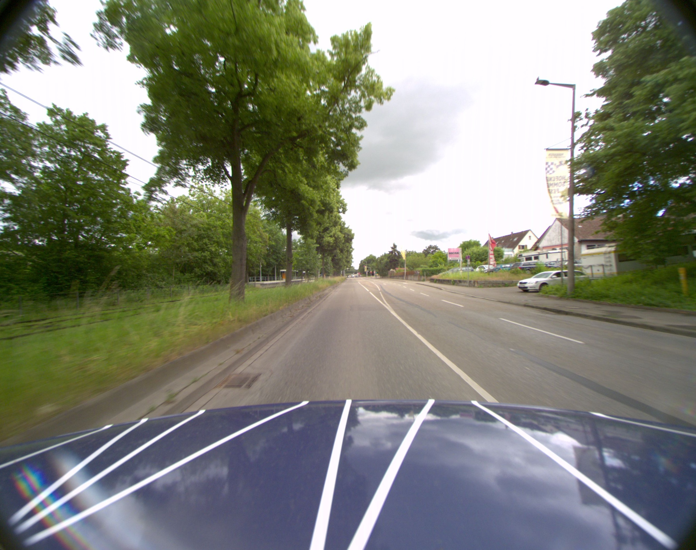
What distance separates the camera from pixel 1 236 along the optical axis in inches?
522

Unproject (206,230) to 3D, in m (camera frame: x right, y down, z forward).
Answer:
(-17.63, -5.78, 30.10)

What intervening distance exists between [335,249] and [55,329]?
28.5 meters

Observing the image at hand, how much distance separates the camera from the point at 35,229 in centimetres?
1497

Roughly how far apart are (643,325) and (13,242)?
27.1m

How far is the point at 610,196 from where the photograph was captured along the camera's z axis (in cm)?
1113

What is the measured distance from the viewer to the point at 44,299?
14279 mm

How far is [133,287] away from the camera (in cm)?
2076

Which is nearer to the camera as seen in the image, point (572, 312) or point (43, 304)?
point (572, 312)

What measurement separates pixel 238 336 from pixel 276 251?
51.8m

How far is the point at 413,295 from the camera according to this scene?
18076mm

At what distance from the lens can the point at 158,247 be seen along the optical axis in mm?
23147

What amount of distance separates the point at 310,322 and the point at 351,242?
87.5ft

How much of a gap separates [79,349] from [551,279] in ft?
73.2

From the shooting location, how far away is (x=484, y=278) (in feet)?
79.3

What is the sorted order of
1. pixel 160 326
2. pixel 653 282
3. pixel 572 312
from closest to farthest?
pixel 160 326 < pixel 572 312 < pixel 653 282

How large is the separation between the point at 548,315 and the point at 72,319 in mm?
21306

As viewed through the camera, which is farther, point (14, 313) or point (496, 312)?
point (14, 313)

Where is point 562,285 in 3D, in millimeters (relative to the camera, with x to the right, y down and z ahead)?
(13373, 493, 15327)

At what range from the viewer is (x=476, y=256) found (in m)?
49.5

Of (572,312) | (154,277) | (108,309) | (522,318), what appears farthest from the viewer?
(154,277)

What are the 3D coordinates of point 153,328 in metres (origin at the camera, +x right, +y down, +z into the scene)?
(-4.05, 1.04, 5.04)

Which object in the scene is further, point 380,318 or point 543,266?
point 543,266
